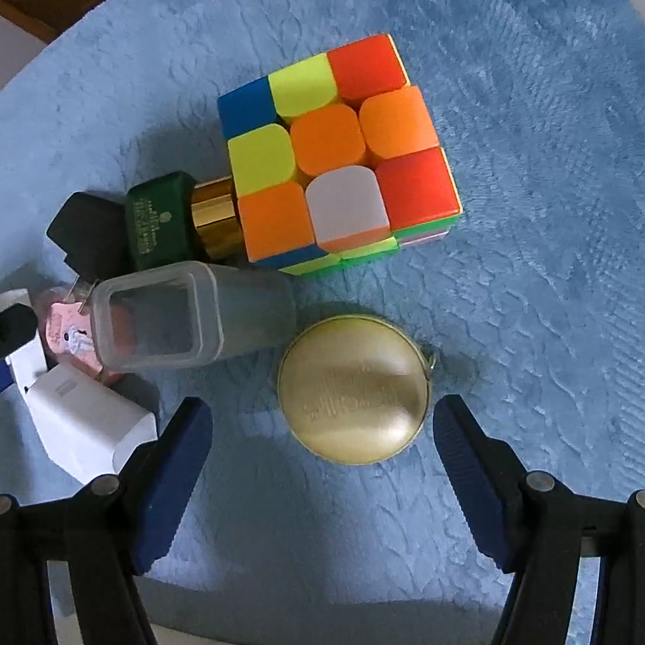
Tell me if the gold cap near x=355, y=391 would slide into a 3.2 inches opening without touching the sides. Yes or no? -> yes
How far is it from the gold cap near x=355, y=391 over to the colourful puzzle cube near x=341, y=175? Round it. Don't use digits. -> three inches
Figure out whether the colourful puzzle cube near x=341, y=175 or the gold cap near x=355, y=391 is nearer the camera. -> the colourful puzzle cube
